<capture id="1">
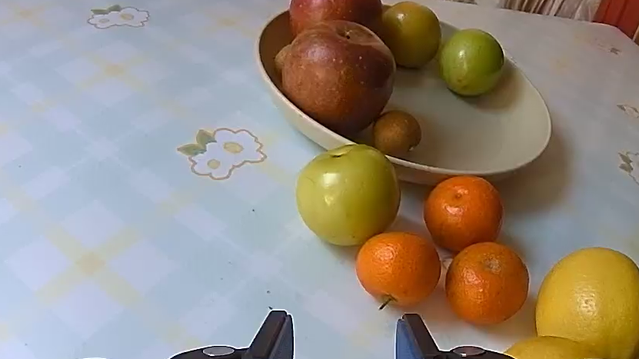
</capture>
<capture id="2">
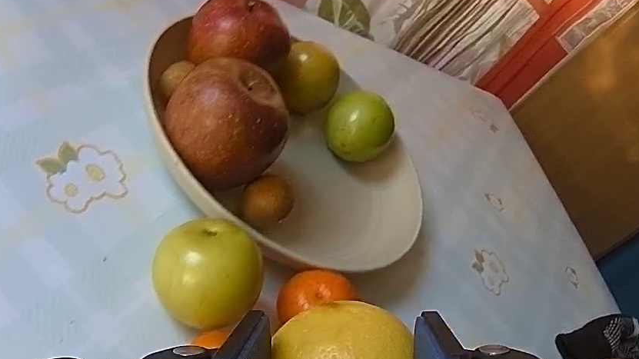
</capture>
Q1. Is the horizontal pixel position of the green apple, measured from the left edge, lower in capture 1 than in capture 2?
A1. no

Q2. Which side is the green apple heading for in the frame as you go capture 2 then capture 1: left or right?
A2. right

